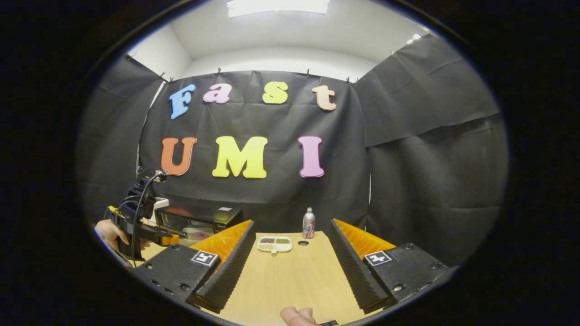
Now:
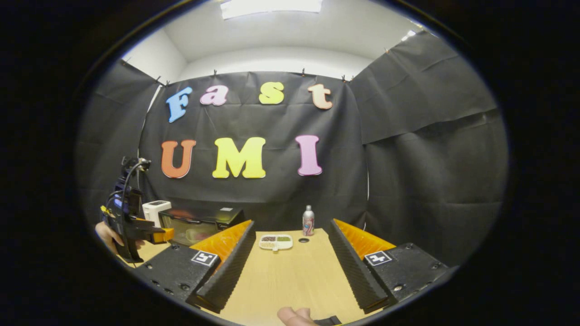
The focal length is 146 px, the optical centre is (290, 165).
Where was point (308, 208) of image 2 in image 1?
[309, 210]
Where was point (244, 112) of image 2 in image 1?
[247, 111]
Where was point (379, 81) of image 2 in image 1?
[383, 84]
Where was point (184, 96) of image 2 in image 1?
[187, 93]
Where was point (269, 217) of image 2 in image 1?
[269, 218]
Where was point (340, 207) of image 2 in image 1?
[340, 210]
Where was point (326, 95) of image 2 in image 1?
[330, 96]
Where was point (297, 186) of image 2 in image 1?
[298, 188]
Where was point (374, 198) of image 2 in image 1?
[375, 201]
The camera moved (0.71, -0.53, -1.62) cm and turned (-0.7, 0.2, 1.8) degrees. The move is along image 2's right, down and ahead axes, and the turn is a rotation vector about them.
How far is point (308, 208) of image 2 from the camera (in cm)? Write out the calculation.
Same point in image 1: (309, 210)
Lens distortion: too large to triangulate
Estimated depth ≈ 72.1 cm
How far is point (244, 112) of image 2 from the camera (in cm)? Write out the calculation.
Same point in image 1: (247, 111)
Lens distortion: too large to triangulate
Estimated depth ≈ 92.1 cm
